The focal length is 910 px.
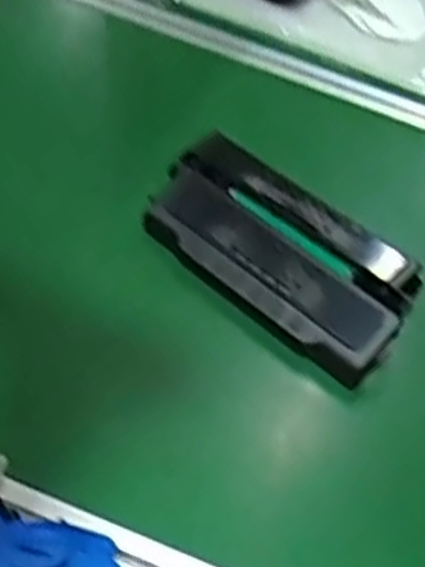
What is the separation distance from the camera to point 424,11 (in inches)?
46.98

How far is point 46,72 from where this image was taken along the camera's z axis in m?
1.043

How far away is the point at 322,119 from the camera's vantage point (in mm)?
1074

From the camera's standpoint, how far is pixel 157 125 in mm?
1088

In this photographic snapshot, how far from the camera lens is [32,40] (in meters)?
1.035

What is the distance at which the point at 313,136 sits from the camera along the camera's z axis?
1.092m

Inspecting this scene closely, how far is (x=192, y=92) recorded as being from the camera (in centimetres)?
108.2

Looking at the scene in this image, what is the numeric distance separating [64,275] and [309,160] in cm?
42.6

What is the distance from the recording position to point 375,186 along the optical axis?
1125 mm

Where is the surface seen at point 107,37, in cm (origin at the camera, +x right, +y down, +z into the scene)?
(-11.5, -27.1, 105.8)

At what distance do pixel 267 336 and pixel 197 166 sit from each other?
0.169 metres

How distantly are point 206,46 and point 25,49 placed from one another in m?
0.199

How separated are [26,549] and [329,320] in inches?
11.98

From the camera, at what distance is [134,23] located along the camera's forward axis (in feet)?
3.478

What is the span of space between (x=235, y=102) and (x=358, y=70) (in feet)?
0.485

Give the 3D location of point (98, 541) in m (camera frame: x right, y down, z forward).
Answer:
(-0.074, 0.168, 0.586)

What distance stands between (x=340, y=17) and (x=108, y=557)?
0.787m

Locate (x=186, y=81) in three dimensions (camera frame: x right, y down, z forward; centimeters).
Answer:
(-2.8, -22.9, 107.8)
